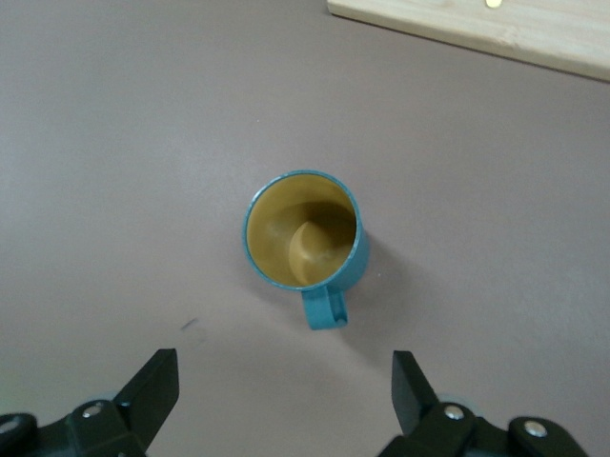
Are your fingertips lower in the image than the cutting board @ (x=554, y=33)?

Yes.

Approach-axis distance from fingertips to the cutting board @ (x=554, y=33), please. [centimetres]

Still 17.6 centimetres.

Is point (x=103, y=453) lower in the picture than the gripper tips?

Yes.

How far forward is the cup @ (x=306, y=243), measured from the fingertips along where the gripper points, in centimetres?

Approx. 18.2 centimetres.

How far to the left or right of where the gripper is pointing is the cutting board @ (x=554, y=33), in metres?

For the cutting board @ (x=554, y=33): 0.225 metres to the right.

